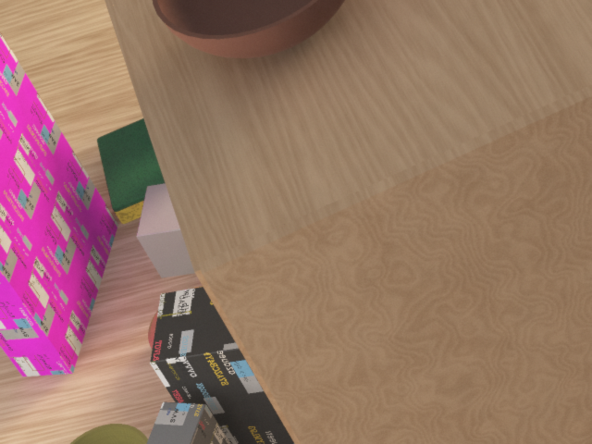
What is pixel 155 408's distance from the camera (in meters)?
1.602

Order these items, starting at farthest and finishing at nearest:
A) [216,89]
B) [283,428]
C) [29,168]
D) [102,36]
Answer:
[102,36] > [29,168] > [283,428] > [216,89]

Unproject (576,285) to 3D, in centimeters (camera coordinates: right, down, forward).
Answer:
(15.8, 3.6, 101.5)

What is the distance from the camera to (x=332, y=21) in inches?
40.64

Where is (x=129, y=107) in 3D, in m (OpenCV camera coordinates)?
(-0.174, -0.119, 1.891)

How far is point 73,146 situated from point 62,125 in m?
0.041

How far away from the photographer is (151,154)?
1.791 m

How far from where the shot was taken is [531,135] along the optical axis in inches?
36.64

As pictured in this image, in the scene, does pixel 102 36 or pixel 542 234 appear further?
pixel 102 36

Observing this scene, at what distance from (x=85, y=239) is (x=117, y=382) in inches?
5.97

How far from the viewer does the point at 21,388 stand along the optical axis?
5.493ft

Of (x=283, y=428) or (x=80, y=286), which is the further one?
(x=80, y=286)

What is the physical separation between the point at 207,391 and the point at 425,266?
45.3 centimetres

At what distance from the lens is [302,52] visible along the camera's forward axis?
1024 mm

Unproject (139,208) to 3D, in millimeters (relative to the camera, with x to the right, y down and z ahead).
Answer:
(-153, -13, 1763)

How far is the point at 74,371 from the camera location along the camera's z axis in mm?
1666

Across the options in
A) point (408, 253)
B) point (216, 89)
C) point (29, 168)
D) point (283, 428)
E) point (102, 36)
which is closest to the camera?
point (408, 253)

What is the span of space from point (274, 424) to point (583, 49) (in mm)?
556

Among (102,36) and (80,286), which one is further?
(102,36)

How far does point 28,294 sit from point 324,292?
0.682 metres

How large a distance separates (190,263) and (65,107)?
0.324 metres

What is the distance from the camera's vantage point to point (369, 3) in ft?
3.386

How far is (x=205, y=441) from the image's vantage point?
53.69 inches
